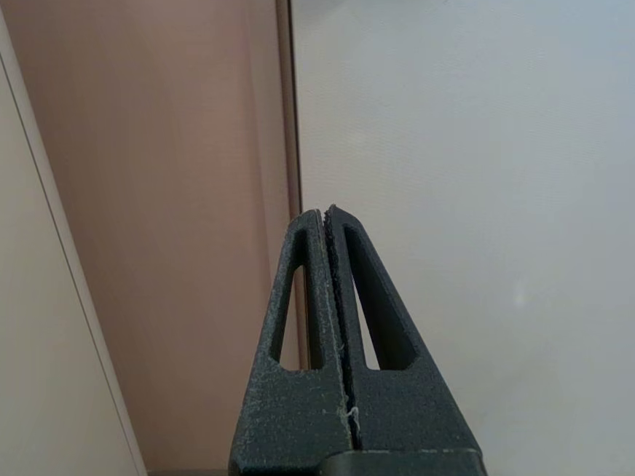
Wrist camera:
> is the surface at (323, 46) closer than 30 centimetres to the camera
no
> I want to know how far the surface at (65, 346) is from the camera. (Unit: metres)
0.537 metres
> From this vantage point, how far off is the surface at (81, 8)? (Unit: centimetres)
49.9 centimetres
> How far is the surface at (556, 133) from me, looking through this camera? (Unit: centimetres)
55.1 centimetres
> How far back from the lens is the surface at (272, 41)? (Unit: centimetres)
51.8 centimetres
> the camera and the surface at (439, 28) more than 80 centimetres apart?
no
